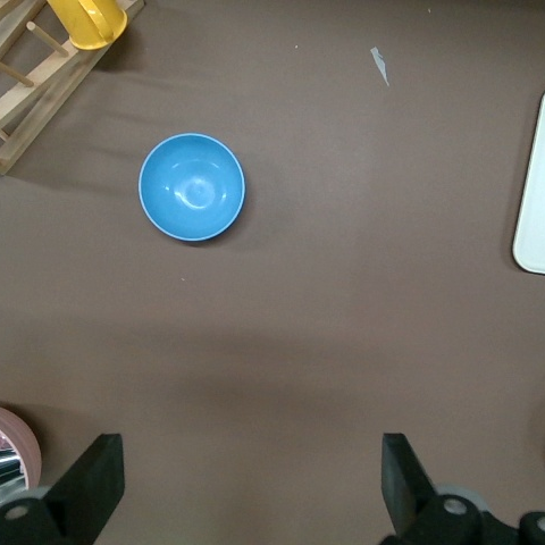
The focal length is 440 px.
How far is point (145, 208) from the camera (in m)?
0.554
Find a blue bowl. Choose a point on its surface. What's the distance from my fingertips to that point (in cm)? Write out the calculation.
Where the fingertips would meet: pixel (254, 443), depth: about 16.4 cm
Blue bowl: pixel (191, 176), depth: about 58.7 cm
Forward = object depth - fingertip depth = 58.7 - 16.4 = 42.3 cm
Right of the fingertips: about -11.1 cm
Down from the fingertips: about -19.7 cm
Total distance = sqrt(forward^2 + right^2 + down^2) = sqrt(42.3^2 + (-11.1)^2 + (-19.7)^2) = 48.0 cm
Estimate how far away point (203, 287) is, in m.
0.618
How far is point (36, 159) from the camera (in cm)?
60.0
